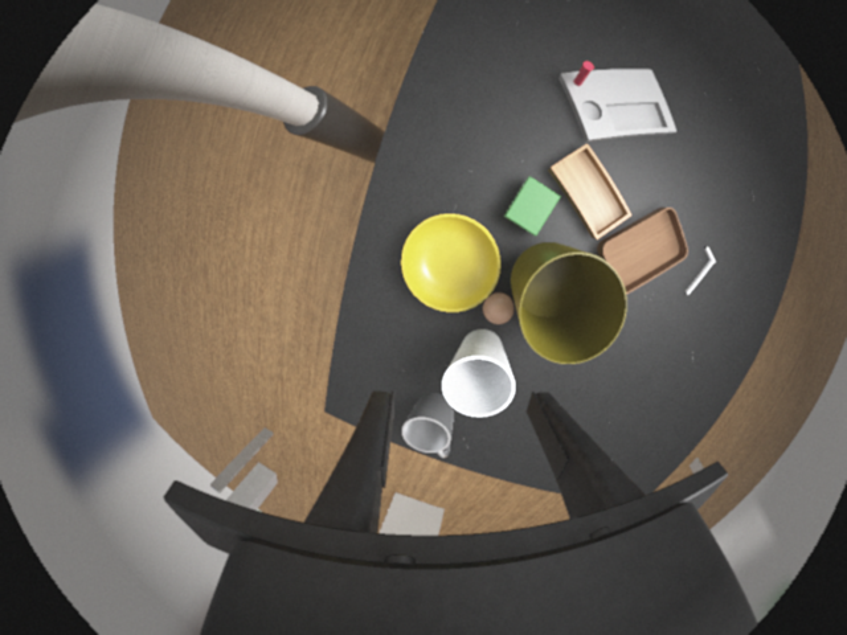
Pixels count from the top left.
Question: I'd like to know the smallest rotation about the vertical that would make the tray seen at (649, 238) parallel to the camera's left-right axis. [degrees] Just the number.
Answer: 33

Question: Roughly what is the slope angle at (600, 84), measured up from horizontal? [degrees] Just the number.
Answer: 0

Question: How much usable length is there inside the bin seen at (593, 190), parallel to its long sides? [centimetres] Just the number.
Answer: 10.4

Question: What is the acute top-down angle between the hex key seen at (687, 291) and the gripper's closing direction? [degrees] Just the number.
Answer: 53

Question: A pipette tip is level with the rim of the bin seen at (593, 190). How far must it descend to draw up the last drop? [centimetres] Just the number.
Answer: 1.8

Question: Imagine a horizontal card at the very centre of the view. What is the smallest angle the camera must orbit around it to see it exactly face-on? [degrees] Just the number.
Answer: 24

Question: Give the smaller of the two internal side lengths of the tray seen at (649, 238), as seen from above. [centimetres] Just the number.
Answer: 7.7

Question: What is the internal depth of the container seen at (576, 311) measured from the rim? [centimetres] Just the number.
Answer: 13.5

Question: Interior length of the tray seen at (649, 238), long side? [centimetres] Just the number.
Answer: 13.8

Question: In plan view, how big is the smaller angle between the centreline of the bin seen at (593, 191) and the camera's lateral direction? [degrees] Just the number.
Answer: 52

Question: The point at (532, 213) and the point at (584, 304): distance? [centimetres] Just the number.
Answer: 14.2

